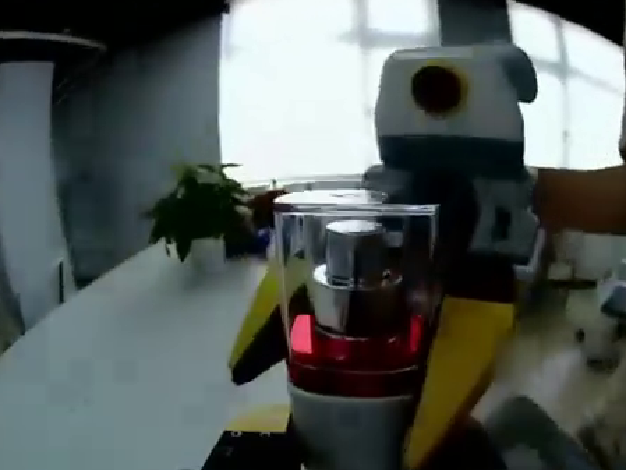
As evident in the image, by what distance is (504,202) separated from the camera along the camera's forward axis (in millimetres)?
106

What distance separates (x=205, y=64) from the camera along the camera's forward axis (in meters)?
2.09

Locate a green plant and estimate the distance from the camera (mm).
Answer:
(201,208), 896 mm

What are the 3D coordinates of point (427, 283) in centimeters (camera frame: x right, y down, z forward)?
(2.7, 1.1, 6.5)

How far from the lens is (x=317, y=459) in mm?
73

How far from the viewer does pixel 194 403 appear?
39.7cm

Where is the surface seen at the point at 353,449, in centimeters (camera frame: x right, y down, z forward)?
(1.0, 6.0, 6.7)

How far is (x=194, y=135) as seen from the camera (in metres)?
2.26

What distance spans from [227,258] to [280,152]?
1370mm

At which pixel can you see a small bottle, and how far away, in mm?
(353, 382), 65 mm

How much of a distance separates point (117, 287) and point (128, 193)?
196.4 cm

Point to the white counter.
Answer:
(94, 409)

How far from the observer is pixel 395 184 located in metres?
0.15

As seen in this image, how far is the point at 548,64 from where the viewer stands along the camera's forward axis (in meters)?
1.59

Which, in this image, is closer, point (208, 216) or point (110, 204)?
point (208, 216)

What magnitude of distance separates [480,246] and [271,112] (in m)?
2.31

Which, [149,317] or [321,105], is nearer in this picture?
[149,317]

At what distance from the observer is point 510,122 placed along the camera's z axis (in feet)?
0.34

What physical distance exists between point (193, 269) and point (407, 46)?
2110mm

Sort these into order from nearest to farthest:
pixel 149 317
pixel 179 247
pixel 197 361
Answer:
1. pixel 197 361
2. pixel 149 317
3. pixel 179 247
